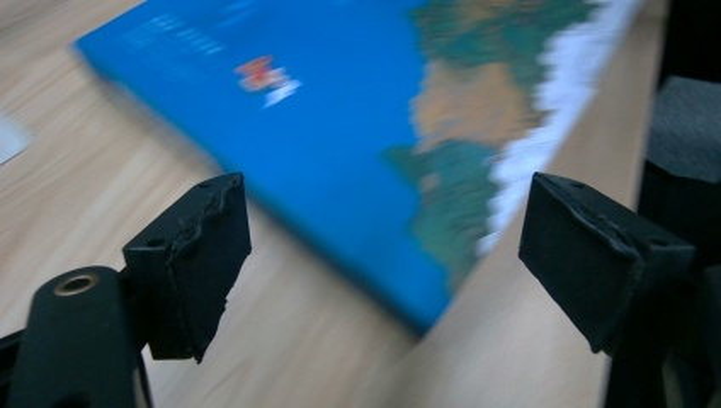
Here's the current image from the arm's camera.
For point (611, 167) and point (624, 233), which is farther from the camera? point (611, 167)
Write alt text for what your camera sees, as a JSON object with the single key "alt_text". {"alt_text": "A motion-blurred view between two black gripper fingers of a flat, mostly blue item with green, tan and white areas, resting on a light wood-grain surface."}
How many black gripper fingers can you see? Two
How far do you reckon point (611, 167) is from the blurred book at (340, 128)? about 14.8 centimeters
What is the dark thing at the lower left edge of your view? A black gripper finger
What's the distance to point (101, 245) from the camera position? about 16.8 centimeters
